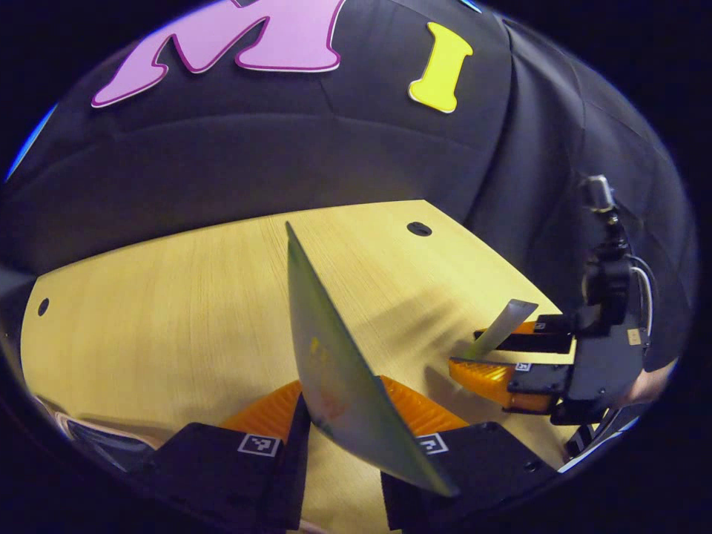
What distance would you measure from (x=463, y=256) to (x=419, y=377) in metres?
0.31

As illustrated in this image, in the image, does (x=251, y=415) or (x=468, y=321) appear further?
(x=468, y=321)

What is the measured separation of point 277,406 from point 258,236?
31.3 cm

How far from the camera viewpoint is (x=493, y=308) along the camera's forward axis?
0.37 m

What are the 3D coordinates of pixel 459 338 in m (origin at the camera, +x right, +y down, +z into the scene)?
(0.151, 0.116, 0.307)

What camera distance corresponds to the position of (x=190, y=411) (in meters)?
0.15

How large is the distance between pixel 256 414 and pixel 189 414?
0.17 m

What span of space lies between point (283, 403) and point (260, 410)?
0.046ft

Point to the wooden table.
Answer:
(167, 319)

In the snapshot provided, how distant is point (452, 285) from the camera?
0.38 m

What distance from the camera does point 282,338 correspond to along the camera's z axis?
0.813 ft

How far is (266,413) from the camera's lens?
8.5 centimetres

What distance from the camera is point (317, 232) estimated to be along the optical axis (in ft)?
1.29

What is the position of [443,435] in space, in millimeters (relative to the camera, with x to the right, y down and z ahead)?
(34, 71, 63)

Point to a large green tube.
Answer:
[330, 348]

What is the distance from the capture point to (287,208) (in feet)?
1.31

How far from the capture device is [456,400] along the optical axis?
0.23 meters
